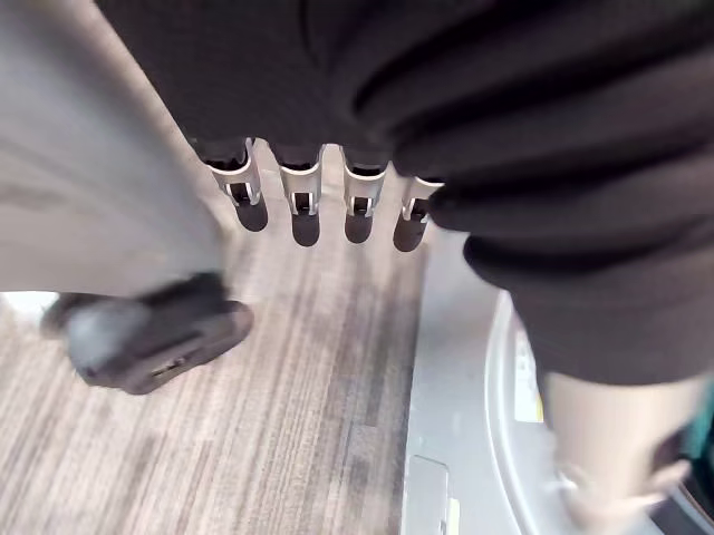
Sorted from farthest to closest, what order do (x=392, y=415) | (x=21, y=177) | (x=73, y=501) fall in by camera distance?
(x=392, y=415)
(x=73, y=501)
(x=21, y=177)

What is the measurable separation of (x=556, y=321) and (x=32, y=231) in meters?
0.245

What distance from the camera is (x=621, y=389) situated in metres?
0.108

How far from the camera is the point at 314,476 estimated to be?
45.7cm

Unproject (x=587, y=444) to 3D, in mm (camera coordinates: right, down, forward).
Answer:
(93, 69, 142)

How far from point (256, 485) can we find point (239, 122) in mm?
482

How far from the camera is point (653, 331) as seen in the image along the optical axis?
0.199ft

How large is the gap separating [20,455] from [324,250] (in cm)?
44.0

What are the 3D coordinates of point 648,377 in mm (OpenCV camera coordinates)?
(75, 26, 90)

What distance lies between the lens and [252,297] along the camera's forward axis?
498mm

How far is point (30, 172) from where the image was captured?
5.99 inches

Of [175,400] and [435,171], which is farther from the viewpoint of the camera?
[175,400]

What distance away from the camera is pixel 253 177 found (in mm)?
141

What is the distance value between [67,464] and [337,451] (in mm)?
316

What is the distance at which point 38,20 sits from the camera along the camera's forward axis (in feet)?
0.372

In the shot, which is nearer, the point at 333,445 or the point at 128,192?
the point at 128,192

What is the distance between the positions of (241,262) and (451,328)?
0.323 m

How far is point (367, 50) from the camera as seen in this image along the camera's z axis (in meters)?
0.049

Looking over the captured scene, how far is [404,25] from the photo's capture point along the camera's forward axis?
45 mm

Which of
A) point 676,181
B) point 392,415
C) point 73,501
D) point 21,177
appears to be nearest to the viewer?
point 676,181

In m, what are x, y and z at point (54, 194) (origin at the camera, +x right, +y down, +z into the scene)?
(-0.154, -0.042, 0.166)

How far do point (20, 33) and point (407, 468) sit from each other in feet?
1.850

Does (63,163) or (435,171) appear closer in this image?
(435,171)
